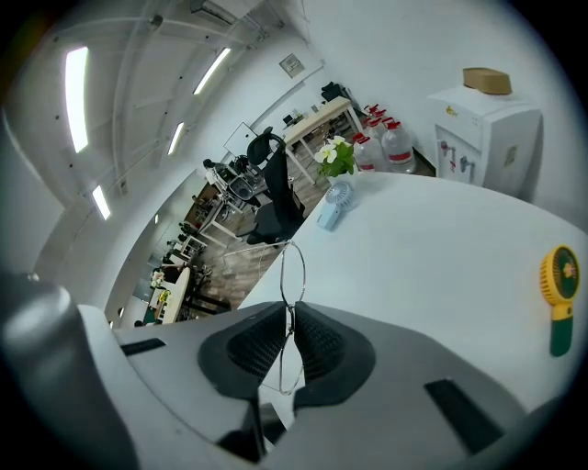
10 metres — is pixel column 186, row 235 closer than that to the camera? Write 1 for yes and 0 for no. 1
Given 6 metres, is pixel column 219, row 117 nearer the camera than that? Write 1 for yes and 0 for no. 1
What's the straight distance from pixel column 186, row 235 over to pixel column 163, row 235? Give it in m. 0.88 metres
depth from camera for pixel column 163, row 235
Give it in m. 4.06 metres
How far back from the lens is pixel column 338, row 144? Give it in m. 0.29 metres
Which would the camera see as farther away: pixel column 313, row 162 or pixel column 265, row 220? pixel column 313, row 162
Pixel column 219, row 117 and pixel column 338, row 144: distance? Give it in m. 5.57 metres
